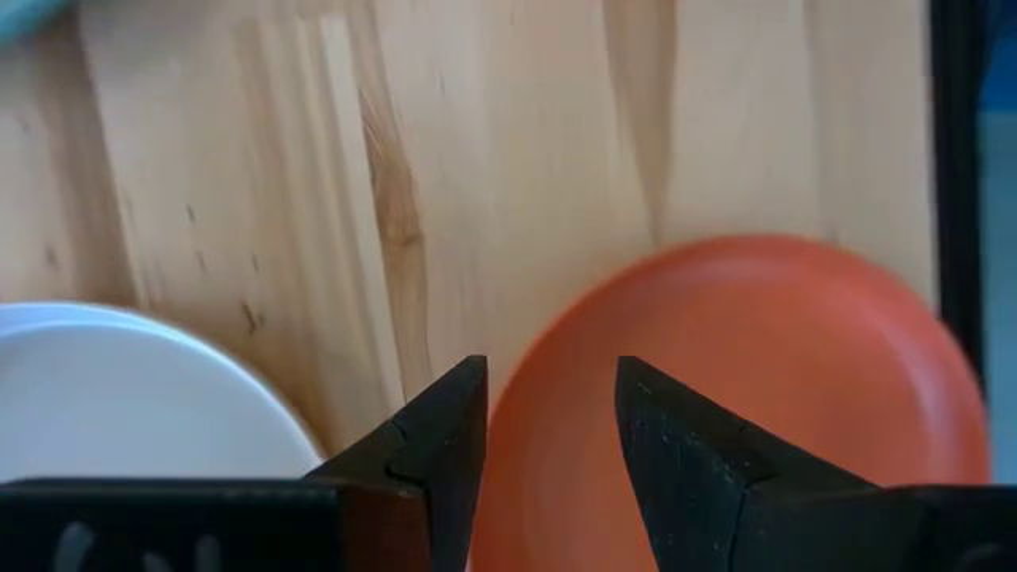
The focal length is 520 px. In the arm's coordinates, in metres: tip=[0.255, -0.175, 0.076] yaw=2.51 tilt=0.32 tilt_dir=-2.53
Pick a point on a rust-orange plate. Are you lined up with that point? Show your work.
Rust-orange plate: pixel (747, 374)
Where the gripper would land: (514, 327)
Offset right in the picture ≈ 0.097 m
Offset up in the picture ≈ -0.021 m
Picture right, in the arm's axes = (cos(yaw), sin(yaw)) = (cos(2.51), sin(2.51)) = (-0.807, 0.590)
Picture up, in the arm's axes = (-sin(yaw), cos(yaw)) = (-0.590, -0.807)
Move = offset right * picture right + offset up * picture up = 0.097 * (-0.807, 0.590) + (-0.021) * (-0.590, -0.807) = (-0.066, 0.074) m
New position = tip + move = (0.255, -0.175) + (-0.066, 0.074) = (0.189, -0.101) m
Distance to move = sqrt((-0.066)^2 + 0.074^2) = 0.099 m
Lined up (within 0.02 m)? 0.099 >= 0.02, so no
